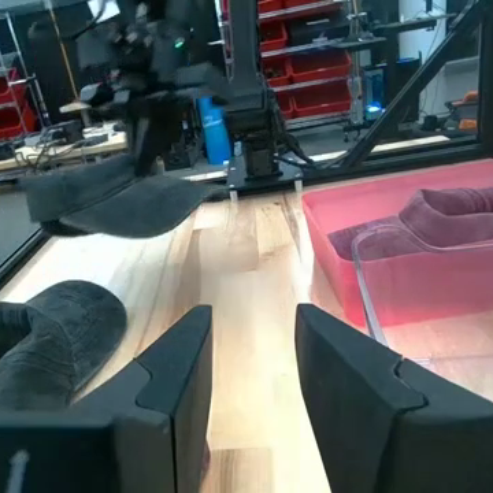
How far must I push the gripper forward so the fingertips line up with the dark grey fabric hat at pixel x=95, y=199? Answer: 320 mm
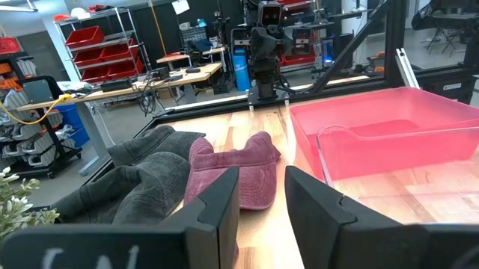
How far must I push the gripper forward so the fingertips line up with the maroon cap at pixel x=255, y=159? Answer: 227 mm
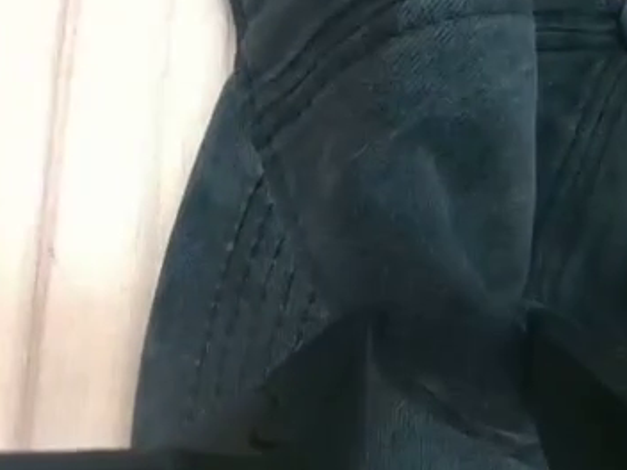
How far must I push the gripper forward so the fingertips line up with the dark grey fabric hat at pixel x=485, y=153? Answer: 25 mm
